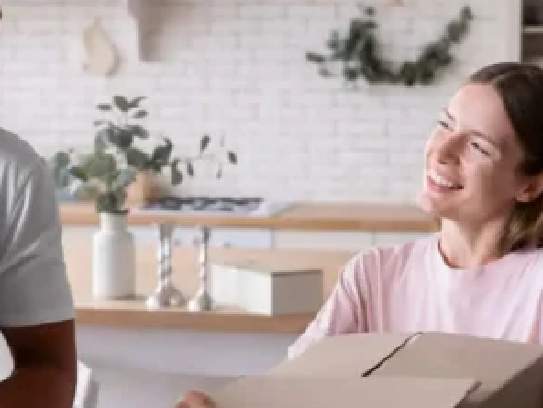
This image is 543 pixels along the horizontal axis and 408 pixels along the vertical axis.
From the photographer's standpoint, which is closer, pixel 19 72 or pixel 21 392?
pixel 21 392

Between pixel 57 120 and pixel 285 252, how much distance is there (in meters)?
2.74

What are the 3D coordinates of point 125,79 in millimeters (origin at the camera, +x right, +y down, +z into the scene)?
(-608, -516, 6643)

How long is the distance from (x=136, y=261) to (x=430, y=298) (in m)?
2.24

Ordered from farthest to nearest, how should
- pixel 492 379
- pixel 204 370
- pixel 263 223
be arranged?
pixel 263 223, pixel 204 370, pixel 492 379

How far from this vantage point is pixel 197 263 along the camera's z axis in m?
4.19

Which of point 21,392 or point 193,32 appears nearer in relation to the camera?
point 21,392

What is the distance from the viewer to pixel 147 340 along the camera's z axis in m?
3.47

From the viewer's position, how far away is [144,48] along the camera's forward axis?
21.7ft

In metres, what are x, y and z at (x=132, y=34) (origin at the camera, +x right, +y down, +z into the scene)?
(-0.58, -0.70, 6.62)

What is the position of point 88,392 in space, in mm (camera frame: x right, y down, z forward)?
(-360, 370, 3107)

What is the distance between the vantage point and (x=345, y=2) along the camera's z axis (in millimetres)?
6474

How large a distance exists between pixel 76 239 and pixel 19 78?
1.05m

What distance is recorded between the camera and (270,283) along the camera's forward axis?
3376mm

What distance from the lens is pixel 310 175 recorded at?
654 cm

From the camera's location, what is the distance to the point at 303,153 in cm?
653

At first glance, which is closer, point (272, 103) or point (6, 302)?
point (6, 302)

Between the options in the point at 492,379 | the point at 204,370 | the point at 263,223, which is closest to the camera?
the point at 492,379

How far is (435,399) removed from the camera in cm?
151

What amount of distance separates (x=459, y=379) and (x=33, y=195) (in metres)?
0.49

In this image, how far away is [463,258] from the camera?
185 cm

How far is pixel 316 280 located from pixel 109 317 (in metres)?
0.46

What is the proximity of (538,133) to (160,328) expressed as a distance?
177cm
